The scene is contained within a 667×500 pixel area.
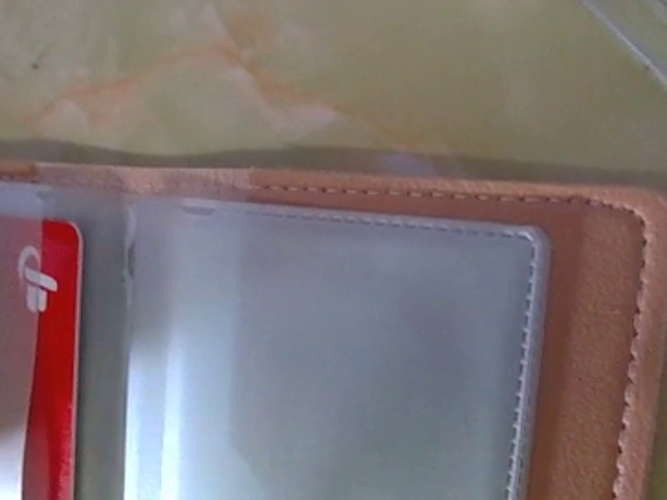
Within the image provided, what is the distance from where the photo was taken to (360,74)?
10.7 centimetres

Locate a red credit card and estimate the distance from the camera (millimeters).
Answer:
(57, 352), 125 millimeters

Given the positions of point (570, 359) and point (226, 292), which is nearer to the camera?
point (570, 359)

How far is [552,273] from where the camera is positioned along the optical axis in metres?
0.094

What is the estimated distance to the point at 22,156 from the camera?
0.136m

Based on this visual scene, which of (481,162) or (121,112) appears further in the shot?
(121,112)

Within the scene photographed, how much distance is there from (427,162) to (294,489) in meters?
0.054

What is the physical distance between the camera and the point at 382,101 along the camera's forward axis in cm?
10.6

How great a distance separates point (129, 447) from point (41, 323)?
27 millimetres

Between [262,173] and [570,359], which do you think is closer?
[570,359]

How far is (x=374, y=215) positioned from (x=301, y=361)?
0.025 metres

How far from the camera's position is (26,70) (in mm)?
136

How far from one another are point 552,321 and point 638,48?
0.036 metres

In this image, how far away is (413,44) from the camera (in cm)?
10.4

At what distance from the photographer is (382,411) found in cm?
10.3

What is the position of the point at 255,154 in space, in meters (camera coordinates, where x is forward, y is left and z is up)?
(0.115, 0.012, 0.015)

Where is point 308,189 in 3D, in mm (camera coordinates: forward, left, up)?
(110, 4, 9)

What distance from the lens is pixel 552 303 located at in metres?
0.094
